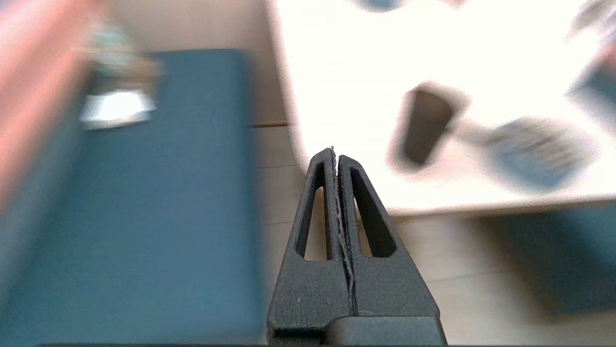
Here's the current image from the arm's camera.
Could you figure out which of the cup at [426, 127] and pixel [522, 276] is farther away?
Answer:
pixel [522, 276]
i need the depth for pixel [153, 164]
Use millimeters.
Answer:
~980 millimeters
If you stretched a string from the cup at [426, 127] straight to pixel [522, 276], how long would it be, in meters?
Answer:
~1.007 meters
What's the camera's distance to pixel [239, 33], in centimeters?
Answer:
~152.8 centimeters
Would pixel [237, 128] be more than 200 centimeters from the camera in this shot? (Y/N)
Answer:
N
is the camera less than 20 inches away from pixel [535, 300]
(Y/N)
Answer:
N
